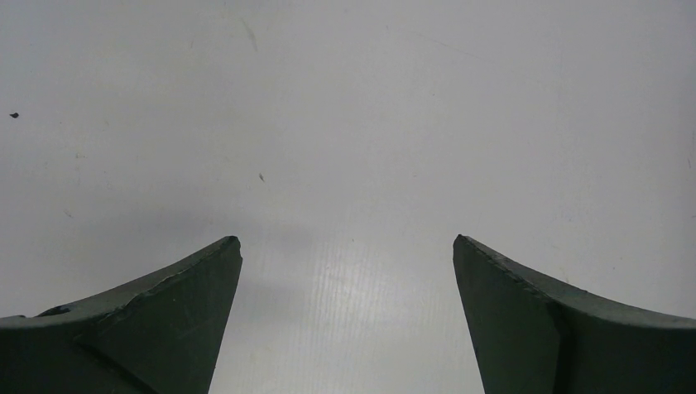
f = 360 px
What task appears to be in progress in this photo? No clear task; the gripper is empty.
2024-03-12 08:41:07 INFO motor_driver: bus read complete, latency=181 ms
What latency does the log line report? 181 ms
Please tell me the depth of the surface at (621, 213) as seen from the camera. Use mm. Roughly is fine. 396
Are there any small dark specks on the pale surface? Yes, a few small dark specks are visible on it.
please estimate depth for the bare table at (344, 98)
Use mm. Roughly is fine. 315
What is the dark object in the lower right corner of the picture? It appears to be one of the gripper's fingers.
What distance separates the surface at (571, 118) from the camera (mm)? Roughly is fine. 394
